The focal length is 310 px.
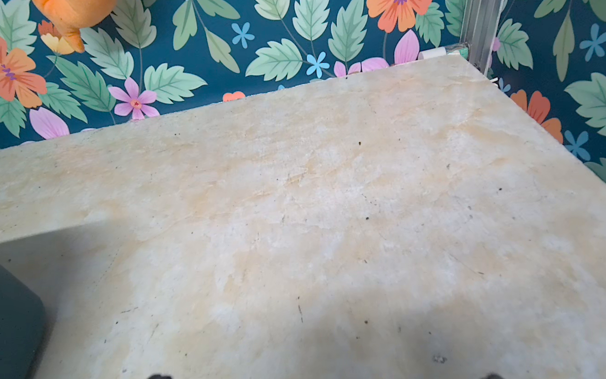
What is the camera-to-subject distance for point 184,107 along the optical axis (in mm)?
457

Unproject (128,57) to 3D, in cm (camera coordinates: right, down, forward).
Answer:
(-21.9, -15.3, 41.6)

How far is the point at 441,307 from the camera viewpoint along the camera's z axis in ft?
0.608

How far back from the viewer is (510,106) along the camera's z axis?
1.048 ft

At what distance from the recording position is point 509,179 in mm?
250

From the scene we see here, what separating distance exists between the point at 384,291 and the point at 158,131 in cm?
34.3

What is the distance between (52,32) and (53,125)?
0.393 ft

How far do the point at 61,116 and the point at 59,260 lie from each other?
0.263 metres

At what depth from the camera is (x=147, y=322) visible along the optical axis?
212mm

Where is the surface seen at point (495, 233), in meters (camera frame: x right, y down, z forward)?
(0.141, 0.030, 0.216)

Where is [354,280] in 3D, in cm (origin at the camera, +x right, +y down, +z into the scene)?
(3.7, 5.9, 20.9)

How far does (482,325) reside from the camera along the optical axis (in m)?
0.174

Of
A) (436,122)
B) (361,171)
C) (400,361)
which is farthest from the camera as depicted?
(436,122)

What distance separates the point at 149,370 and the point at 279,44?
0.367 metres

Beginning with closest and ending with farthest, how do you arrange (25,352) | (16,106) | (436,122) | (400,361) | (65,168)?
1. (400,361)
2. (25,352)
3. (436,122)
4. (65,168)
5. (16,106)

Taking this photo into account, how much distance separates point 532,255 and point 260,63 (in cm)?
37.0

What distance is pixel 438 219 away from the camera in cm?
23.3

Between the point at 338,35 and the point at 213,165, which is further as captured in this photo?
the point at 338,35

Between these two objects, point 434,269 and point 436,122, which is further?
point 436,122

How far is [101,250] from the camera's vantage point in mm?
271

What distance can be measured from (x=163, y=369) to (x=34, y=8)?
41.3cm

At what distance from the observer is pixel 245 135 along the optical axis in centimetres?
36.6
